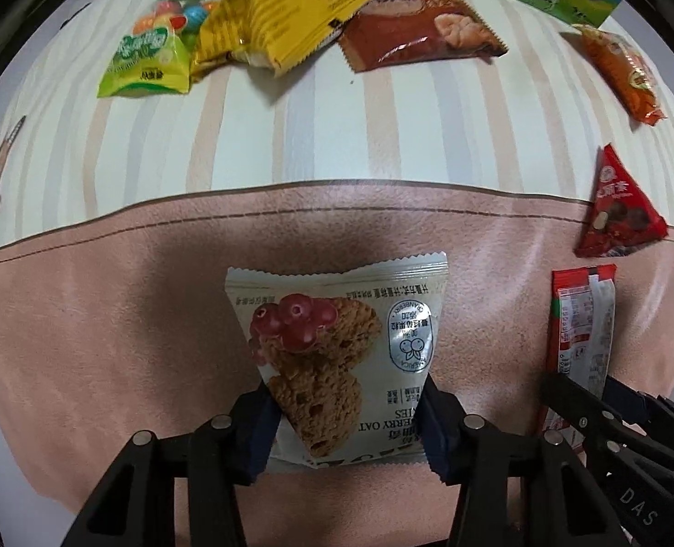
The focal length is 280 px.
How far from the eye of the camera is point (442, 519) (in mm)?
127

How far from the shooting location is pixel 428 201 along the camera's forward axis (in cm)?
11.5

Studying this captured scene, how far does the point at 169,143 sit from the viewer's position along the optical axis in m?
0.115

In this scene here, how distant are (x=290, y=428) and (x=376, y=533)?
0.132 meters

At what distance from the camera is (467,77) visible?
0.356 ft

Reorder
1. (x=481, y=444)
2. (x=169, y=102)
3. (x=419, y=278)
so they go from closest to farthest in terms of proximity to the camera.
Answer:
(x=481, y=444), (x=419, y=278), (x=169, y=102)

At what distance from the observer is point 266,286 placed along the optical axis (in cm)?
8.3

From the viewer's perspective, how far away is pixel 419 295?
82 millimetres

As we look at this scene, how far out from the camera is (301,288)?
0.083 metres

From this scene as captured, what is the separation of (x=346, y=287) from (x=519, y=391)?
0.115 m

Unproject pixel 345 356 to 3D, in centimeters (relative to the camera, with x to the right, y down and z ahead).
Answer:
(0.2, 2.4, 8.1)

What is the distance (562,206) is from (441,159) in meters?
0.075

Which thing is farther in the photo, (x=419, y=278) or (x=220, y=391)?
(x=220, y=391)

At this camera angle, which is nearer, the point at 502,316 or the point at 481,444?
the point at 481,444

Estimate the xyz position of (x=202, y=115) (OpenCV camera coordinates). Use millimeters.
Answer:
(-68, -80, 114)

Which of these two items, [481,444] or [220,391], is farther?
[220,391]

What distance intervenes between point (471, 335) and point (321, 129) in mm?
115

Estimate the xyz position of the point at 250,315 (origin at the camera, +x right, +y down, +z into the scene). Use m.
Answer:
(-0.026, 0.013, 0.082)

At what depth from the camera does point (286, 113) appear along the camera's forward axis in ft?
0.372

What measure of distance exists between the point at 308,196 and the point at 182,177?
6.5cm

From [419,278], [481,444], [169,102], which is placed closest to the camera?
[481,444]

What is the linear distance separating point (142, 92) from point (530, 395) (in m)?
0.285

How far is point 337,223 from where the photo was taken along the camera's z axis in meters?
0.116
